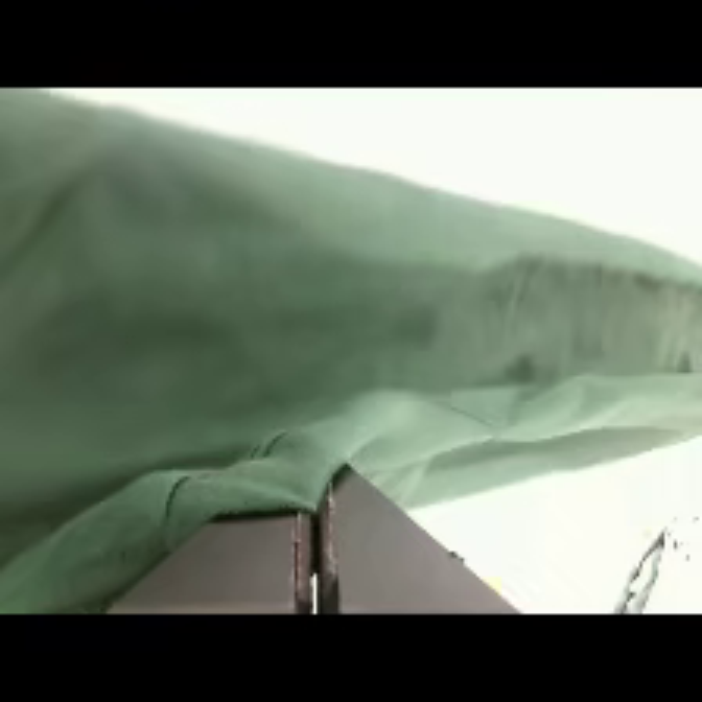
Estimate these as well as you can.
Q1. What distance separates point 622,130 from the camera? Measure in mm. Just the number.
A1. 399

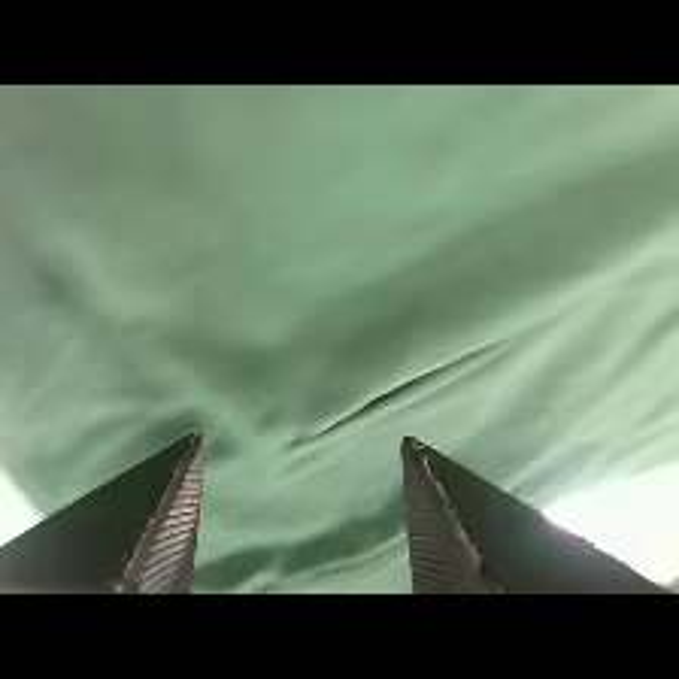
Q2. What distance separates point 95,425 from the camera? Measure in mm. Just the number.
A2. 212

